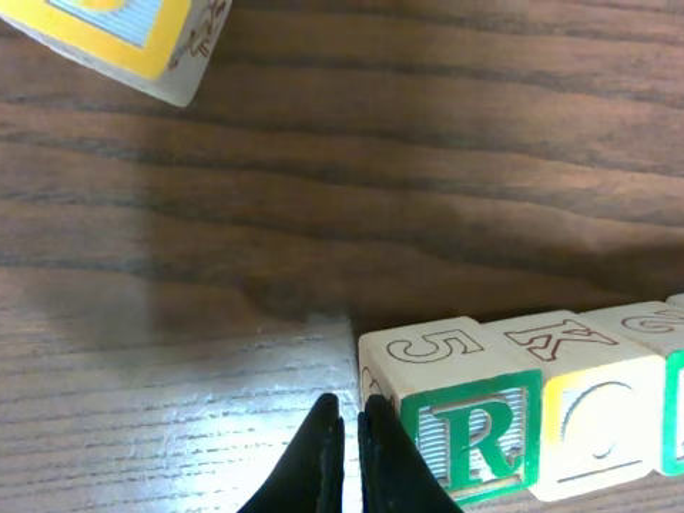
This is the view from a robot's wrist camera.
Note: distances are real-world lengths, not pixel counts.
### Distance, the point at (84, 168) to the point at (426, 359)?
3.4 inches.

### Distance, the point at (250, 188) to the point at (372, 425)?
2.4 inches.

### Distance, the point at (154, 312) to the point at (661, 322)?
4.8 inches.

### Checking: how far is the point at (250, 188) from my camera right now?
4.3 inches.

